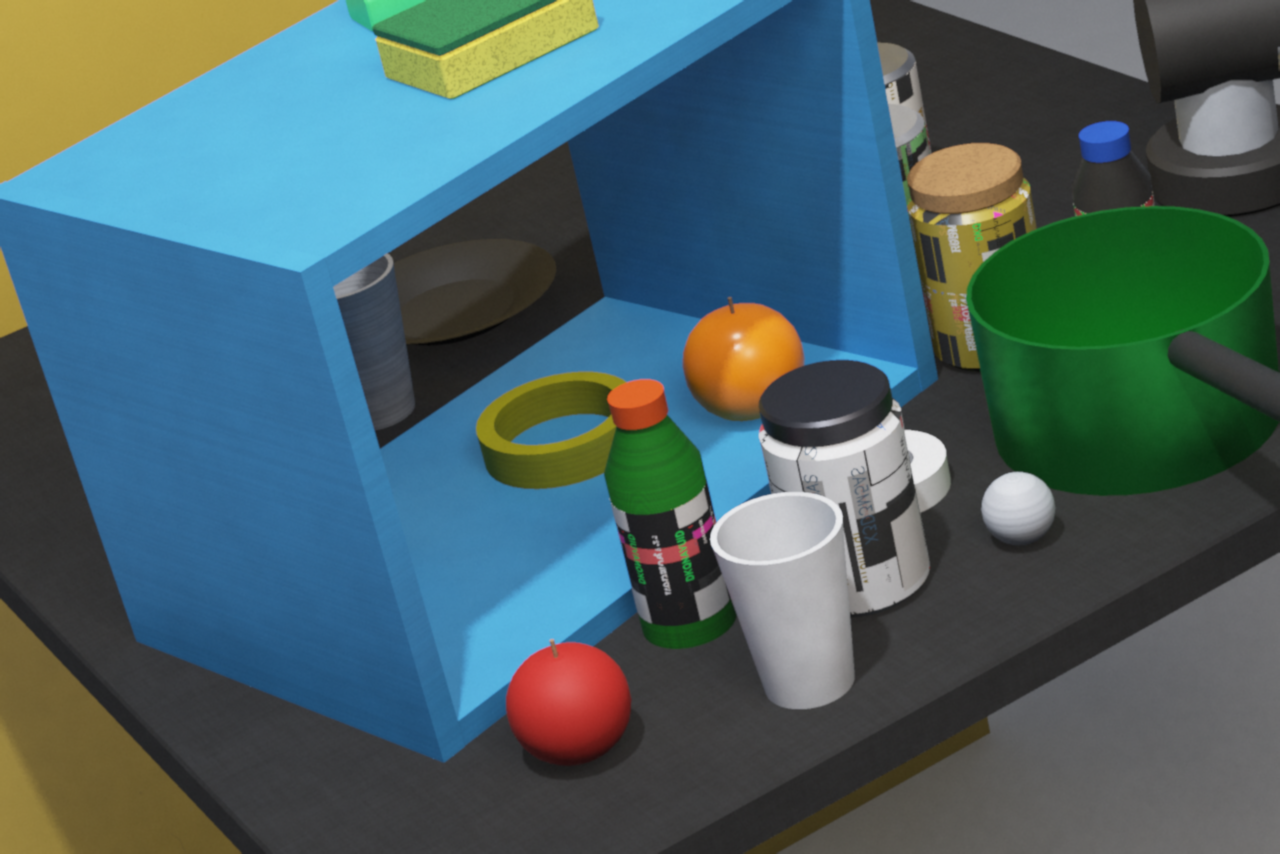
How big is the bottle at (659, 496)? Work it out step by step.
True size: about 15.2 cm
Opposite edges: (632, 381), (695, 646)
Size in the image = sqrt((695 - 632)^2 + (646 - 381)^2) = 272 px
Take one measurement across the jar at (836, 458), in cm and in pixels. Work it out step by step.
True size: about 13.7 cm
Opposite edges: (817, 362), (868, 614)
Size in the image = sqrt((868 - 817)^2 + (614 - 362)^2) = 257 px
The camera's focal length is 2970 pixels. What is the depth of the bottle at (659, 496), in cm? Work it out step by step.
Depth = focal length * true size / size in the image = 2970 * 15.2 / 272 = 166.0 cm
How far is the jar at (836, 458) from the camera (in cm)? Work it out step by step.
Depth = focal length * true size / size in the image = 2970 * 13.7 / 257 = 158.3 cm
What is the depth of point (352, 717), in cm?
160.0
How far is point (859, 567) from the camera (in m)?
1.574
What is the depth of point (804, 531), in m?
1.537
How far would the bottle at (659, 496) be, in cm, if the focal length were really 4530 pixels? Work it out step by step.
Depth = focal length * true size / size in the image = 4530 * 15.2 / 272 = 253.1 cm
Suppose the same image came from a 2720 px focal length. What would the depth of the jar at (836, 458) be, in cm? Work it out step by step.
Depth = focal length * true size / size in the image = 2720 * 13.7 / 257 = 145.0 cm
